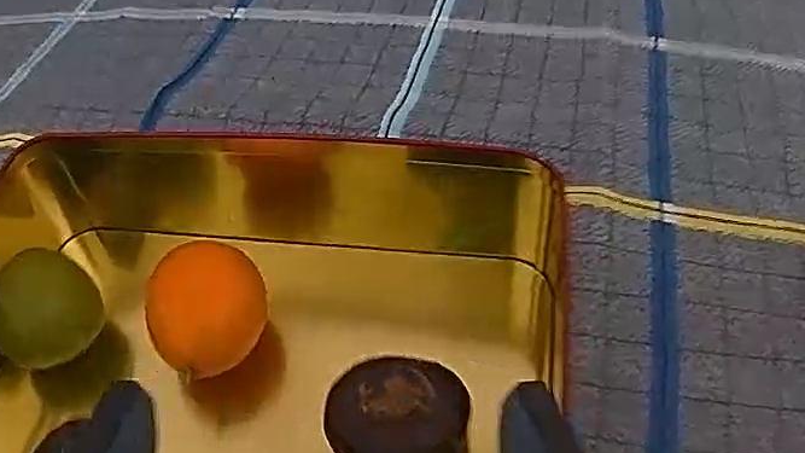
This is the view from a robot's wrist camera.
Operator: If you tore the picture into two strips with a vertical tear separating the dark brown wrinkled round fruit @ (x=396, y=422) from the small orange fruit @ (x=206, y=307), which strip would the dark brown wrinkled round fruit @ (x=396, y=422) be on, the right or left strip?
Robot: right
Operator: If you subtract the horizontal image position of the green round fruit @ (x=46, y=307) from that of the dark brown wrinkled round fruit @ (x=396, y=422), measured from the left edge, is the result positive?
Robot: yes
Operator: Which way should I push the green round fruit @ (x=46, y=307) to get it closer to the small orange fruit @ (x=206, y=307): right or left, from the camera's view?
Robot: right
